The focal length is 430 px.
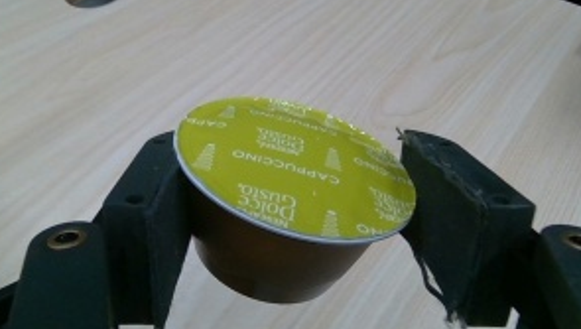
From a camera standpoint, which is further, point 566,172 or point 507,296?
point 566,172

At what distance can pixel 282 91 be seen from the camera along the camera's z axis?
285mm

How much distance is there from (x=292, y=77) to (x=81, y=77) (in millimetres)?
145

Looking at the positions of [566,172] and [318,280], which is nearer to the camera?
[318,280]

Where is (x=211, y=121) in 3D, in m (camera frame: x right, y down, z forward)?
(-0.018, -0.010, 0.097)

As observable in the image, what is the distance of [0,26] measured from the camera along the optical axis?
0.312 metres

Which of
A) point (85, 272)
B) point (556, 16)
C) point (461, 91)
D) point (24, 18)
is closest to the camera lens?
point (85, 272)

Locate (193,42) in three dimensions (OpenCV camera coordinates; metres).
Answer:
(-0.072, -0.091, 0.312)

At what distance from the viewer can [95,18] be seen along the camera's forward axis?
32.4cm

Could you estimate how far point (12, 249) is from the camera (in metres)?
0.205

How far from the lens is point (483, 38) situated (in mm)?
339

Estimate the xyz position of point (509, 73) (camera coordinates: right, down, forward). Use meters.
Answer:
(0.156, -0.065, 0.313)

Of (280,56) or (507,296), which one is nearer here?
(507,296)

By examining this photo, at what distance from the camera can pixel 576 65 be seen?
32.5 centimetres

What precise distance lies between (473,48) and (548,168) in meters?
0.115

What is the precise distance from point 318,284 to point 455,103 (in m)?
0.236

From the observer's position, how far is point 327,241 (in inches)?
2.98

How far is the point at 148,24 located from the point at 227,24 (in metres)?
0.062

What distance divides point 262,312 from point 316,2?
10.19 inches

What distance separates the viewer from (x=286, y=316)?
0.644 feet

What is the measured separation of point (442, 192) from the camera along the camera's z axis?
86 mm

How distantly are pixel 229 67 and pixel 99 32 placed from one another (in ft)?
0.361

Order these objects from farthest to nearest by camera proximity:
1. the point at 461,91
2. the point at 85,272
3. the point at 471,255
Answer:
the point at 461,91, the point at 471,255, the point at 85,272
